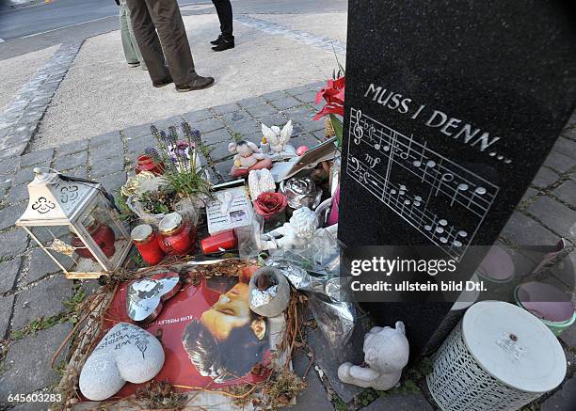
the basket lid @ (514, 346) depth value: 55.6cm.
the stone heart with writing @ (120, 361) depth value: 66.9cm.
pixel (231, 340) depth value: 75.1cm.
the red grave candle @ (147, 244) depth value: 89.6cm.
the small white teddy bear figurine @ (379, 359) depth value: 61.2cm.
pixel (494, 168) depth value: 45.3cm.
